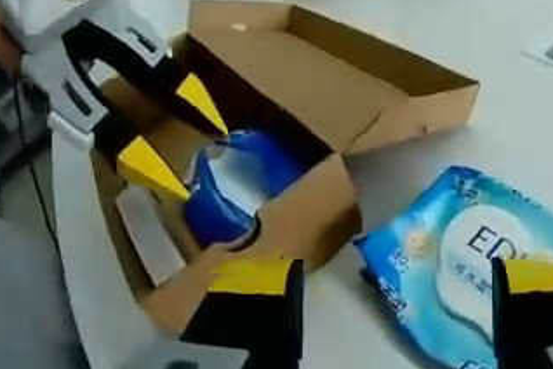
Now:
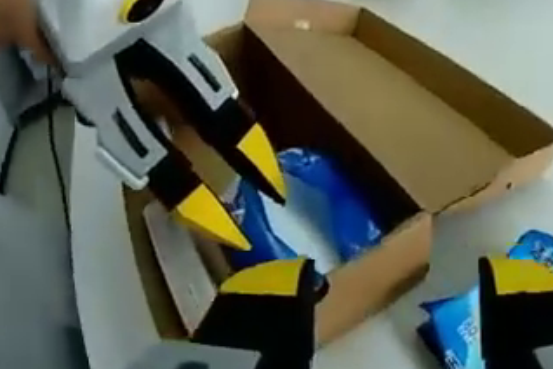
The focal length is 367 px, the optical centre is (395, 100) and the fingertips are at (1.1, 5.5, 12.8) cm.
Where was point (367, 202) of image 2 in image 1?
[297, 159]
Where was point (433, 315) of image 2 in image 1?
[363, 248]
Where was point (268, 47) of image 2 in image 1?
[209, 50]
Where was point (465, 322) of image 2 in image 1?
[394, 253]
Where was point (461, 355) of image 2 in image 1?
[395, 283]
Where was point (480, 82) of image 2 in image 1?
[400, 50]
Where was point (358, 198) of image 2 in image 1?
[288, 157]
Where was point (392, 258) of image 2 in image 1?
[317, 199]
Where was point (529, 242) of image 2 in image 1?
[449, 177]
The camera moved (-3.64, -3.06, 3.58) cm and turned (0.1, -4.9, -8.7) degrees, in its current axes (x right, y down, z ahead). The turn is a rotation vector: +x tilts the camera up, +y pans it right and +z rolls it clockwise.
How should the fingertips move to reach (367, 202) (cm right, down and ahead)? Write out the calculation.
Match in image 1: (297, 159)
Lens distortion: small
With the camera's turn undone = (297, 159) rotated by (-0.1, 4.9, 8.7) degrees = (322, 146)
Disparity in y = 146 - 202 = -56 px
Pixels from centre = 146 - 100 = 46 px
Depth = (focal length * move down - pixels from centre * move ahead) / disparity = (367 * (-3.06) - 46 * 3.58) / (-56) = (-1123.02 - 164.68) / (-56) = -1287.7 / (-56) = 23.0 cm
Right of the camera ~ -1.8 cm
Down from the camera ~ 6.6 cm
Offset = (right, down, depth) - fingertips = (-1.8, 6.6, 23.0) - (1.1, 5.5, 12.8) = (-2.9, 1.1, 10.2) cm
Between the fingers? no
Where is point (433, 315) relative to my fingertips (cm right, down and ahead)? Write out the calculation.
Match in image 1: (363, 248)
Lens distortion: too large to triangulate
Depth ~ 17.3 cm
Right of the camera ~ 2.1 cm
Down from the camera ~ 11.7 cm
Offset = (right, down, depth) - fingertips = (2.1, 11.7, 17.3) - (1.1, 5.5, 12.8) = (1.0, 6.2, 4.5) cm
Between the fingers? no
